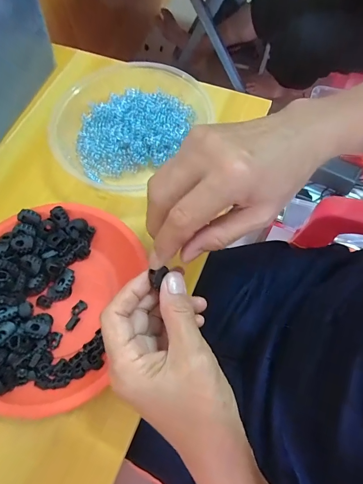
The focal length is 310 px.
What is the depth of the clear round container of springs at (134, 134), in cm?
38.5
